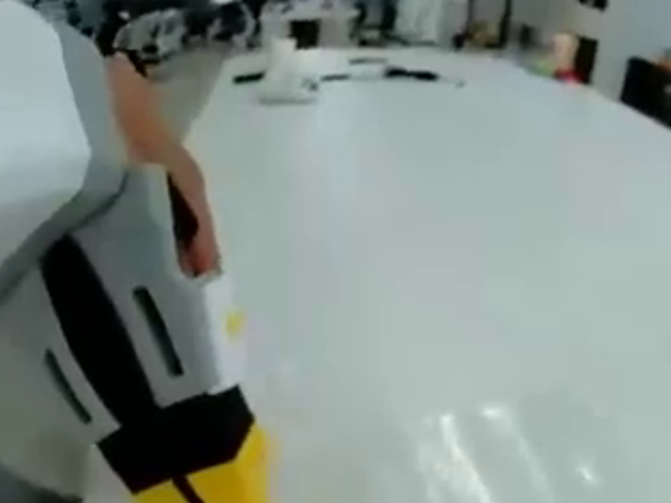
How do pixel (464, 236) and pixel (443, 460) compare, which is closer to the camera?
Pixel (443, 460), I think.
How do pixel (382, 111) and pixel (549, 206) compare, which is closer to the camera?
Pixel (549, 206), I think.
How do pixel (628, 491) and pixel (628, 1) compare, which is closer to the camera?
Pixel (628, 491), I think.
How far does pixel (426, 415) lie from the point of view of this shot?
Maybe 22.6 cm.
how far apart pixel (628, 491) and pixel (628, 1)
266.4 cm
